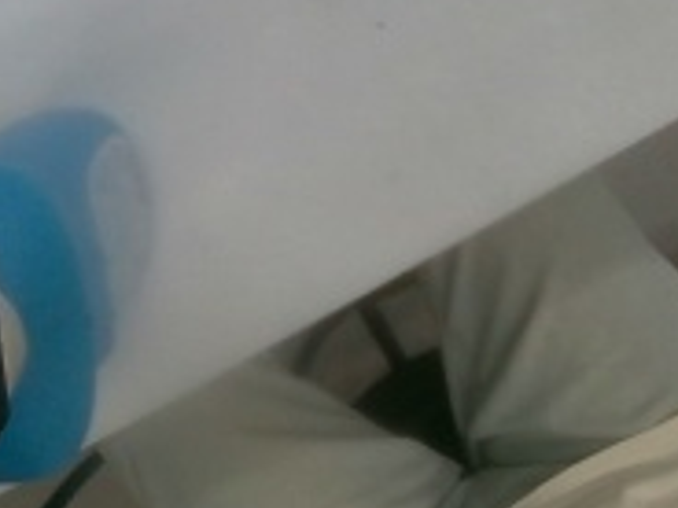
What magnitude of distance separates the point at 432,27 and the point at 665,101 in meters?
0.108

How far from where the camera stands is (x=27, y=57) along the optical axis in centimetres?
31.0

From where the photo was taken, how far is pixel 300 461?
52.5 centimetres

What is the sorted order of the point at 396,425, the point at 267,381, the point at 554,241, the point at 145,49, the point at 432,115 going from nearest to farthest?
the point at 145,49 → the point at 432,115 → the point at 554,241 → the point at 267,381 → the point at 396,425

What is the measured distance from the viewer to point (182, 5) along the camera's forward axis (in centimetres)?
31.5

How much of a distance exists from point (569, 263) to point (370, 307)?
0.453 m

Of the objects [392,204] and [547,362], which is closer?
[392,204]

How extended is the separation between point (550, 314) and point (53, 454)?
372 mm

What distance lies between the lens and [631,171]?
105.8 cm

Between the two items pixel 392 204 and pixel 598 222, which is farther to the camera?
pixel 598 222

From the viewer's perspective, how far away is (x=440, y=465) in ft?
1.922

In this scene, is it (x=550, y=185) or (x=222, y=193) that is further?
(x=550, y=185)

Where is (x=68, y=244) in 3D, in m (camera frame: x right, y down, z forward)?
(-0.061, -0.002, 0.176)

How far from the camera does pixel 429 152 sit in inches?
13.58

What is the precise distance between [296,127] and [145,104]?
0.063 m

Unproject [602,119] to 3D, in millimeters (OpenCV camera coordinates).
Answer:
(113, -58, 353)

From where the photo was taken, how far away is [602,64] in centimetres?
34.7

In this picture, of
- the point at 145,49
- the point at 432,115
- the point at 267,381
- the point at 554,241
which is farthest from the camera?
the point at 267,381

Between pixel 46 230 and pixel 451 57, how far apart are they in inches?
8.35

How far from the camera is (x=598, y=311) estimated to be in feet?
1.654

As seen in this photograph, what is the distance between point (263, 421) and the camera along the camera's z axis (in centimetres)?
52.5

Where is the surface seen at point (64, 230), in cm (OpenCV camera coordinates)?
(-6.2, -0.5, 17.7)

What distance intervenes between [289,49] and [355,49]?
1.08 inches
